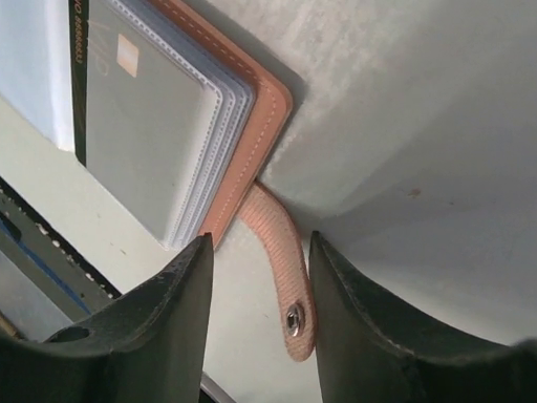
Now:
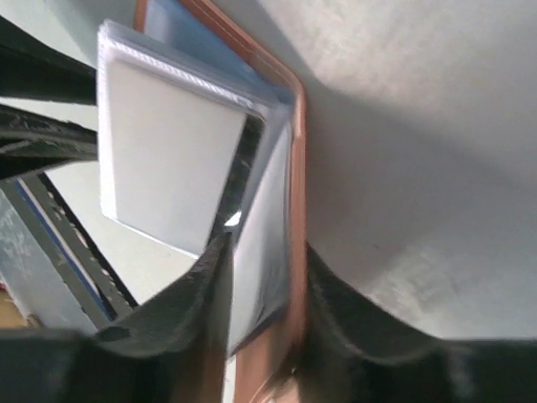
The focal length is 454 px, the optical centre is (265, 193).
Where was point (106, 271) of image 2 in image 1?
out of view
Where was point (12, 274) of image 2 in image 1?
out of view
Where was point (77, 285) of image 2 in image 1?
out of view
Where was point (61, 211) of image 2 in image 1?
out of view
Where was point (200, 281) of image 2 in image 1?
on the gripper
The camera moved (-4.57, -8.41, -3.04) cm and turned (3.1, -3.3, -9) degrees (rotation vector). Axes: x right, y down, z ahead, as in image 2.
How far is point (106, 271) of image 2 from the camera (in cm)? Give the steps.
Same point in image 1: out of view, so can't triangulate
Estimated depth ≈ 36.2 cm
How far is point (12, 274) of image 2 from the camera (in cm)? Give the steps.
Same point in image 1: out of view, so can't triangulate
Estimated depth ≈ 68.2 cm
